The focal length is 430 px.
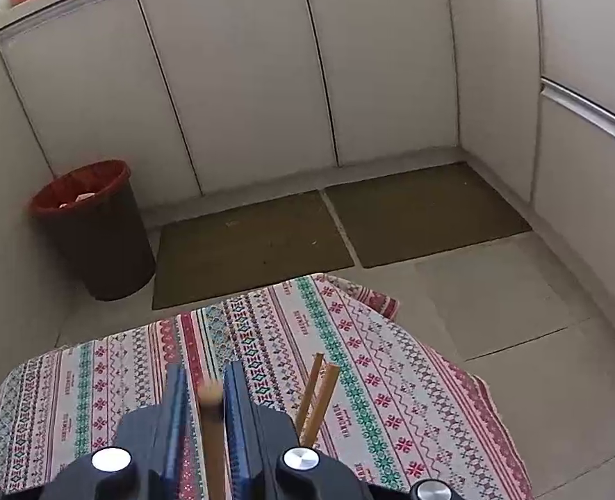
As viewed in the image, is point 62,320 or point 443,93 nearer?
point 62,320

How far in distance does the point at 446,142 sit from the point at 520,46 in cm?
48.8

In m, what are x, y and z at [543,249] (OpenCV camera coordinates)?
(0.612, -0.010, 0.976)

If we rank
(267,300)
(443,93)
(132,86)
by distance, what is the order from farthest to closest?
(443,93)
(132,86)
(267,300)

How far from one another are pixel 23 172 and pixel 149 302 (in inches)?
18.62

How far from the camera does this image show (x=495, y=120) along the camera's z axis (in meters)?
1.019

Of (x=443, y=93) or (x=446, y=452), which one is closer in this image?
(x=446, y=452)

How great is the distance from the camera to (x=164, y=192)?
118.0cm

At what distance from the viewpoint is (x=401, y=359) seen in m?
0.467

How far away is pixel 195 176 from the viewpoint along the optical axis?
3.848 feet

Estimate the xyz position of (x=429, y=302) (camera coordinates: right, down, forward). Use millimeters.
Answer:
(264, 108, 889)

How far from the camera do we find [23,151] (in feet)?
2.991

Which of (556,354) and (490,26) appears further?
(490,26)

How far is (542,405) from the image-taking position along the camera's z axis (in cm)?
65.1

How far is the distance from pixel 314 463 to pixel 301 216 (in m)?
1.145

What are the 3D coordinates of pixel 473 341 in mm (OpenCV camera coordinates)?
(336, 171, 793)

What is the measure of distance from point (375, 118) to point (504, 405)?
825 millimetres

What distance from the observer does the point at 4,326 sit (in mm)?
696

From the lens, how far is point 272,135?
1.150 meters

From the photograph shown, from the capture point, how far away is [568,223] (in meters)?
0.823

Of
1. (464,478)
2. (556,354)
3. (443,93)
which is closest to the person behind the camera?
(464,478)

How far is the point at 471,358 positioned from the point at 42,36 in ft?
4.008

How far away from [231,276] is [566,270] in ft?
2.740
